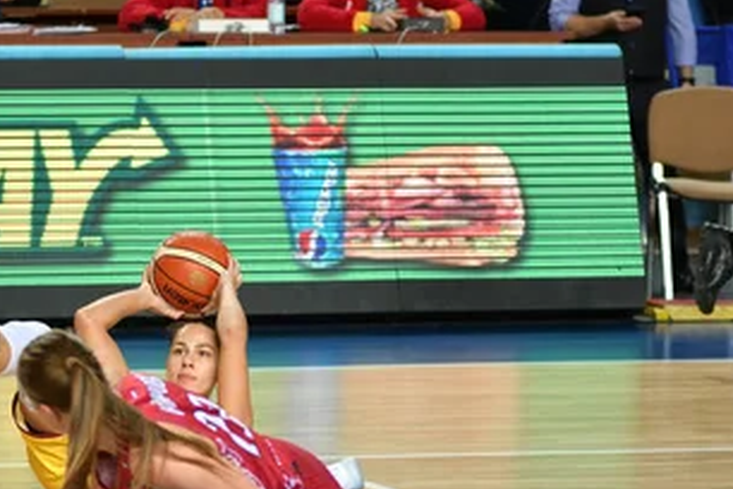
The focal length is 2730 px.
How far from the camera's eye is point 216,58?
48.0ft

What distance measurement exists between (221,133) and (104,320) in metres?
6.45

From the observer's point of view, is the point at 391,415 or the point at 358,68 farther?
the point at 358,68

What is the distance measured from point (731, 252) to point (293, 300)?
289 cm

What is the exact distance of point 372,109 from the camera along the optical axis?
14.7 meters

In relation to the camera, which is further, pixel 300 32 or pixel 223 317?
pixel 300 32

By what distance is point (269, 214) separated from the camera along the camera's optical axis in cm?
1451

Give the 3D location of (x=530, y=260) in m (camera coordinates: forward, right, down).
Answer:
(14.87, 0.89, 0.09)

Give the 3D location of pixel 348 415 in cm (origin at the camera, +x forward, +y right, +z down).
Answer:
(1098, -7, 69)

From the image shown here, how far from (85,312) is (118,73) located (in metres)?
6.43

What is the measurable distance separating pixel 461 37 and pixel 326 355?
2602 millimetres

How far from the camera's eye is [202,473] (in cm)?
610

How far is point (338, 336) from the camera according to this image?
14.4m

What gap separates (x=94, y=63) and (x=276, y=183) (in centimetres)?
115

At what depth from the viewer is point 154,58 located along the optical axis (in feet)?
47.6

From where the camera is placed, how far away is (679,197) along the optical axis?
16.2 metres

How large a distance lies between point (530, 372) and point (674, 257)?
4008 mm

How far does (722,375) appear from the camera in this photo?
12530mm

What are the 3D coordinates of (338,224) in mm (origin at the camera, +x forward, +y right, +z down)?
(14598, -148, -109)

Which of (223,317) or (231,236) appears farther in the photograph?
(231,236)

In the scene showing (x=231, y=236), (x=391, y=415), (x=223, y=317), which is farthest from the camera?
(x=231, y=236)

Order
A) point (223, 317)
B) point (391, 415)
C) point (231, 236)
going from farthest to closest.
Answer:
point (231, 236) > point (391, 415) > point (223, 317)

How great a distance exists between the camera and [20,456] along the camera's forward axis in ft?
32.5
